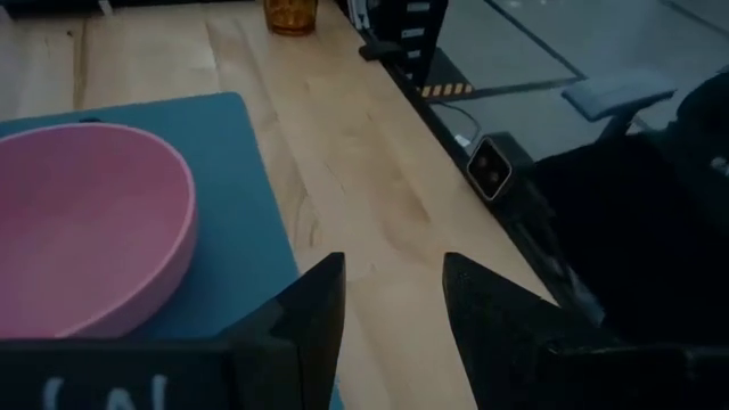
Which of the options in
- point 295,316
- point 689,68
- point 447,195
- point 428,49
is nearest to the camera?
point 295,316

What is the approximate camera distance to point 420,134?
39.1 cm

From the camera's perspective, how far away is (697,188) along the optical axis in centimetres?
70.8

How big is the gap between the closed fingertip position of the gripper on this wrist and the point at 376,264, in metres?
0.18

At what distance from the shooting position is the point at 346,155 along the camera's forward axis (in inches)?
14.18

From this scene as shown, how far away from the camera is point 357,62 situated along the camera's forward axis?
466 mm

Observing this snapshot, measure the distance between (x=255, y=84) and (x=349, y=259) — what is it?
0.807 ft

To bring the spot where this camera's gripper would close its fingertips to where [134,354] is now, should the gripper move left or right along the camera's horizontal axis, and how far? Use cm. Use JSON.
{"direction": "left", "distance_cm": 3.2}

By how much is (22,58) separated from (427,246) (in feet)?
1.57

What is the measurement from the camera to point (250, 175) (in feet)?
1.08

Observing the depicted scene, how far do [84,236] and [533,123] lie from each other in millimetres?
2007

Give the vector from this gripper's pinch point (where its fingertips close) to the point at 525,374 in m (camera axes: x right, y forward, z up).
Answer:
(0.018, -0.045, -0.010)

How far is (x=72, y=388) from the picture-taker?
0.04 meters

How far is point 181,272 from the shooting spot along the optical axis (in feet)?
0.70

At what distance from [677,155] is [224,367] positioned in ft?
3.26

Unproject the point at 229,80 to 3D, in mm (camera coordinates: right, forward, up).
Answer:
(-155, 415, 145)

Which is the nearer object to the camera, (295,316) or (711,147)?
(295,316)

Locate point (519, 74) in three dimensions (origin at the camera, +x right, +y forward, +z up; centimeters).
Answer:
(91.1, 218.3, 79.8)

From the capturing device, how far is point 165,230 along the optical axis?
253 millimetres

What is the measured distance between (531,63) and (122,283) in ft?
8.36

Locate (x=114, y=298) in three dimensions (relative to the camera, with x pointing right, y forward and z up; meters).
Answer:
(-0.163, 0.237, -0.059)

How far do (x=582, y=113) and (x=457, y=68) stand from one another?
5.103 ft

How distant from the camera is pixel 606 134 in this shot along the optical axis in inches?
31.12

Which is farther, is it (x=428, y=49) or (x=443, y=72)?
(x=443, y=72)

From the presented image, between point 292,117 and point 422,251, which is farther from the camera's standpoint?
point 292,117

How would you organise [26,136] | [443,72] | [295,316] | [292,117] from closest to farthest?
[295,316], [26,136], [292,117], [443,72]

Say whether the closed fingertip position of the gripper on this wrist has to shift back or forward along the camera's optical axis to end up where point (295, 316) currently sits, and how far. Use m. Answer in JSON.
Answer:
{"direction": "back", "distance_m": 0.042}
